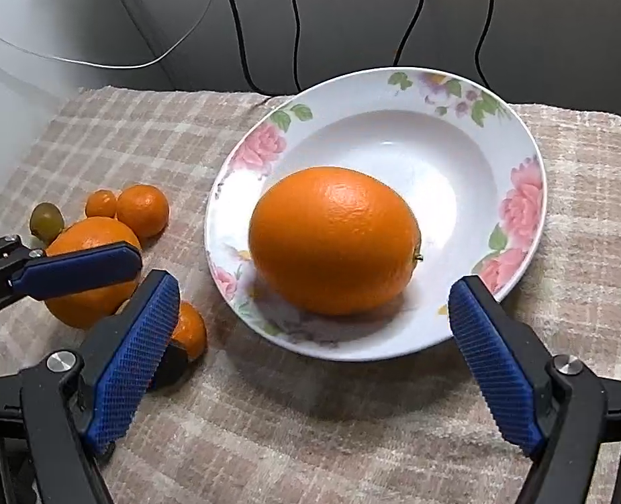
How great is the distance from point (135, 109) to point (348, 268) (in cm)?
32.2

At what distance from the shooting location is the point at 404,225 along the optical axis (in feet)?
0.518

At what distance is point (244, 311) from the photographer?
0.609 ft

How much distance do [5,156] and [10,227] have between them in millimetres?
126

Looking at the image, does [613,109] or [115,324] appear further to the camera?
[613,109]

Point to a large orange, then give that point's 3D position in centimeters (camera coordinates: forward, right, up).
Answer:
[335,239], at (15.2, 0.9, 0.4)

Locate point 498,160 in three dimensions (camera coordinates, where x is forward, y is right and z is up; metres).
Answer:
(0.193, 0.097, 0.044)

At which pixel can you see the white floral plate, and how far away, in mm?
(442, 142), 221 mm

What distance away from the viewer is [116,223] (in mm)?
235

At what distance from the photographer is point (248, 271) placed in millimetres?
206

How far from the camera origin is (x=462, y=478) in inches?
5.89

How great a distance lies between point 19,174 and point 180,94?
0.747 ft

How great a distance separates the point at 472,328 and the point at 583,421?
45 millimetres

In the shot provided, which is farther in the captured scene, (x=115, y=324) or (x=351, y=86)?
(x=351, y=86)

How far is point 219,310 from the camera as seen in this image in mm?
230

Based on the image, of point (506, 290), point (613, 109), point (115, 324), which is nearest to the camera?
point (115, 324)

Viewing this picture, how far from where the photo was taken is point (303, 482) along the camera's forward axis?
0.554ft

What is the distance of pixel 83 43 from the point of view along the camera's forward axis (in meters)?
0.446

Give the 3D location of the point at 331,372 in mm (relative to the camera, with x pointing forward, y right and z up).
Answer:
(193, 10, -58)
